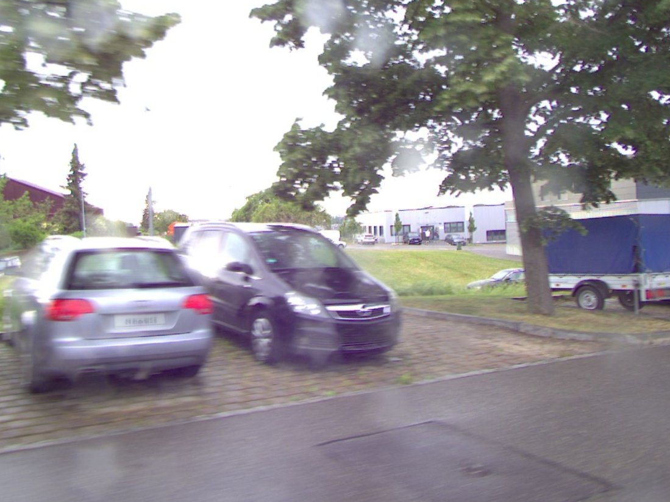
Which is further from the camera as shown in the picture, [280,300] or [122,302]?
[280,300]

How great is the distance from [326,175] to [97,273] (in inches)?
248

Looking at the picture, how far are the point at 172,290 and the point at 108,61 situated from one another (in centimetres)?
200

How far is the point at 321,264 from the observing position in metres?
6.75

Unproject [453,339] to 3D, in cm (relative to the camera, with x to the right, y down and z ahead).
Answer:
(157, 115, 843)

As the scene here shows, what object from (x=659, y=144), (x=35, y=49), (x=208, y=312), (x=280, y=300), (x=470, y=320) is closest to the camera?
(x=35, y=49)

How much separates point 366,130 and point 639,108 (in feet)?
16.2

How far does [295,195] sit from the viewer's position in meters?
11.5

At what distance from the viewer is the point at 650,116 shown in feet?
32.2

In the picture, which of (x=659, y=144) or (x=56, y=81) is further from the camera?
(x=659, y=144)

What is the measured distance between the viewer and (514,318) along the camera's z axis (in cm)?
986

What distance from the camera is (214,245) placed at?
219 inches

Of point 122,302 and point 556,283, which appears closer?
point 122,302

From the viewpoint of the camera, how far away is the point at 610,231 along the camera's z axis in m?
12.1

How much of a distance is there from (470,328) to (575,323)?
4.97 ft

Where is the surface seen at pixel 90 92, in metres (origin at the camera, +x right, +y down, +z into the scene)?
(-2.42, -1.51, 5.66)

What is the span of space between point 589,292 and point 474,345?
519 centimetres

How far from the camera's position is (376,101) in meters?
11.5

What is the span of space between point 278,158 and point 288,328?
5.38 metres

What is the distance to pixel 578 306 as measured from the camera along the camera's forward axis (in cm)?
1182

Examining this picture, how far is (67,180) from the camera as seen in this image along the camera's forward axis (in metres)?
69.6

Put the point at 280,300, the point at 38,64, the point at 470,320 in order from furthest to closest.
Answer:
the point at 470,320
the point at 280,300
the point at 38,64

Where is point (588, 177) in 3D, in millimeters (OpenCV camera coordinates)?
(4234, -1199, 10633)
